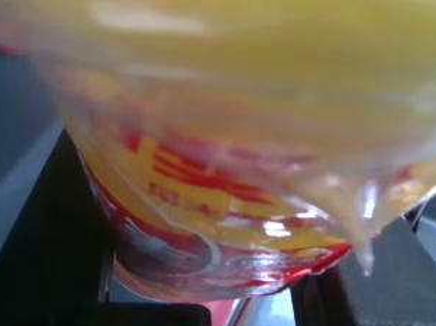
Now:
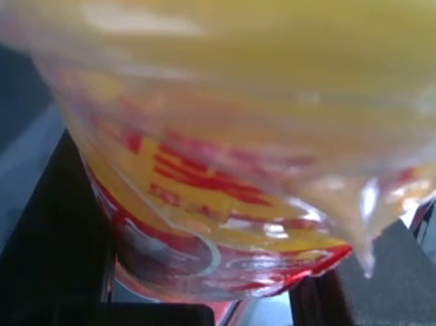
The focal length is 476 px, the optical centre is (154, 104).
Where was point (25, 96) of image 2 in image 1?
[8, 137]
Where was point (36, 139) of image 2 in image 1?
[20, 181]
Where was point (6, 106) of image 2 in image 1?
out of view
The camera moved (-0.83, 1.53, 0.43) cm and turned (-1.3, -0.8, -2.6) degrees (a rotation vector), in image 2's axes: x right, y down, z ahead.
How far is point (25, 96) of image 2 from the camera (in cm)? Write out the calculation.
Match in image 1: (8, 137)
Lens distortion: small
Without the rotation = (8, 137) rotated by (1.3, 0.8, 2.6) degrees = (14, 120)
Parallax in y = 120 - 96 = 24 px
Pixels from centre = 120 - 104 = 16 px
Depth = (focal length · move down - pixels from centre · move ahead) / parallax = (476 · 1.53 - 16 · 0.43) / 24 = (728.28 - 6.88) / 24 = 721.4 / 24 = 30.1 cm
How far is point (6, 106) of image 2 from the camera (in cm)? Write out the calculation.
Match in image 1: out of view, so can't triangulate
Estimated depth ≈ 30.5 cm
